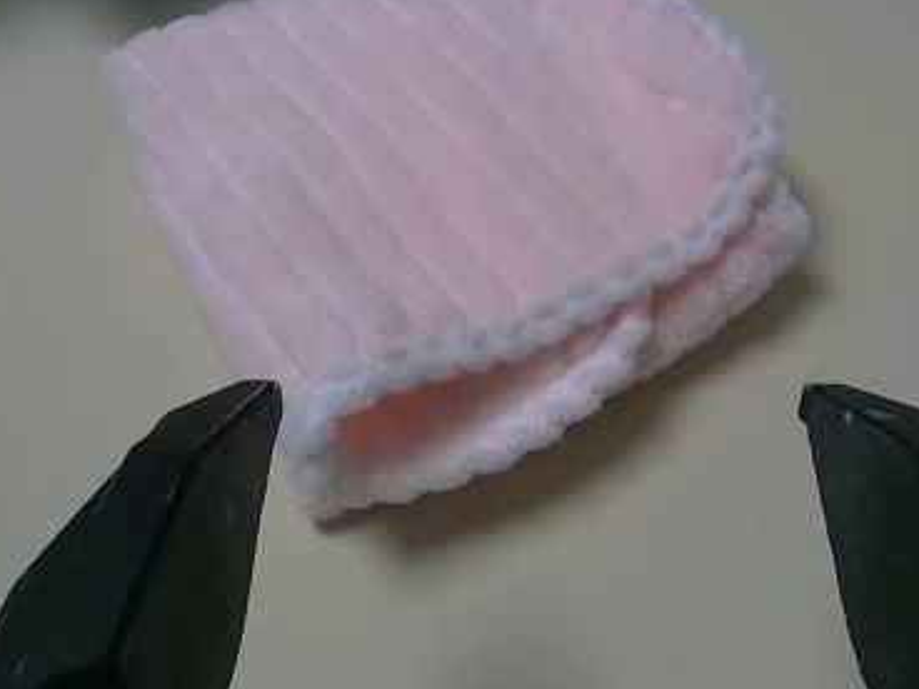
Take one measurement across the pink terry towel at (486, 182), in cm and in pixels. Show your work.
True size ≈ 13.8 cm
Endpoints: (204, 301), (755, 71)
Size in pixels = √((755 - 204)² + (301 - 71)²) = 597 px
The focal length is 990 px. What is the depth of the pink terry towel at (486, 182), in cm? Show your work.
Distance = focal length · true size / size in pixels = 990 · 13.8 / 597 = 22.9 cm
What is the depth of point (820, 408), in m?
0.118
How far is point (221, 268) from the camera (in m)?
0.219
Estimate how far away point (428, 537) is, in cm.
20.0
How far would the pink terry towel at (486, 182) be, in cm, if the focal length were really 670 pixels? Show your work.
Distance = focal length · true size / size in pixels = 670 · 13.8 / 597 = 15.5 cm
